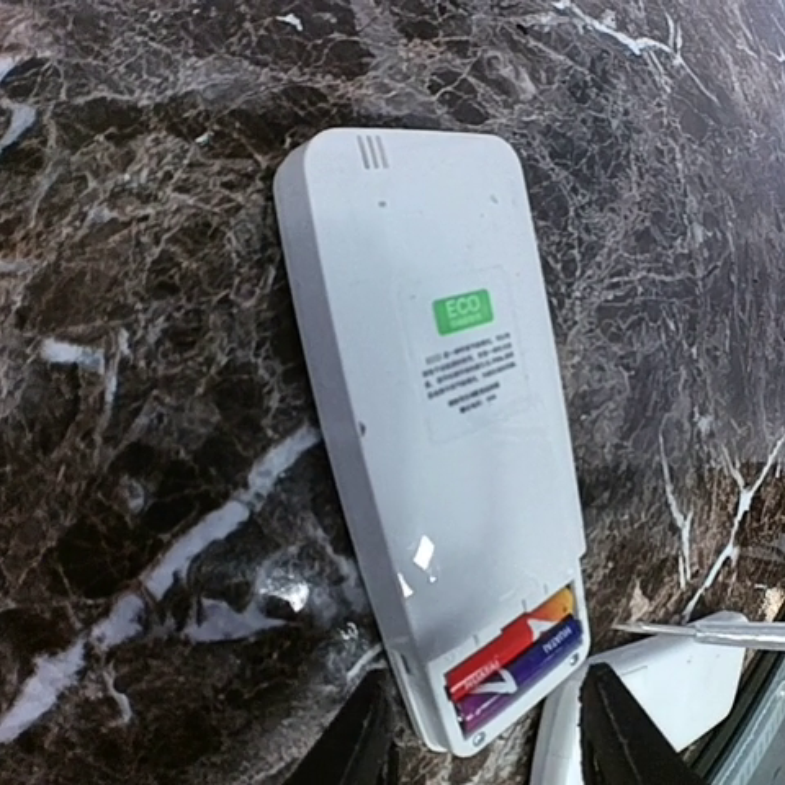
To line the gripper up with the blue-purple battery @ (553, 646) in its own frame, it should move 17 mm right and 24 mm down.
